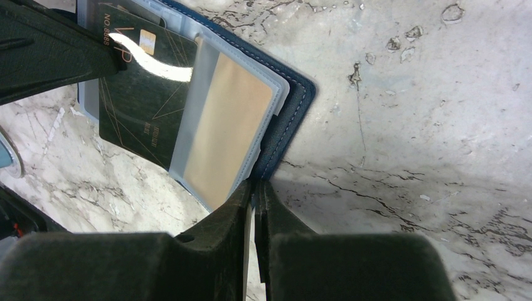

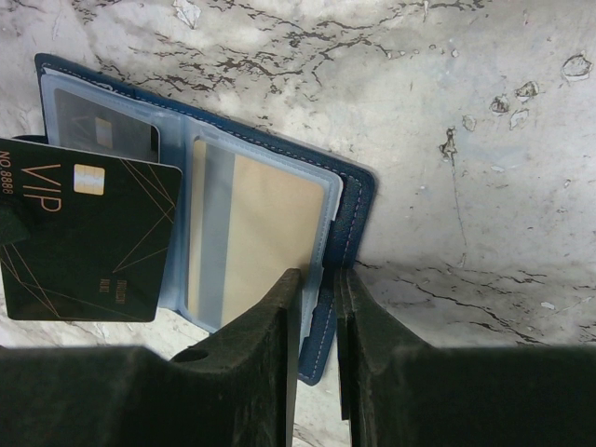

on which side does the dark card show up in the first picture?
Left
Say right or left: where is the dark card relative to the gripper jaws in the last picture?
Left
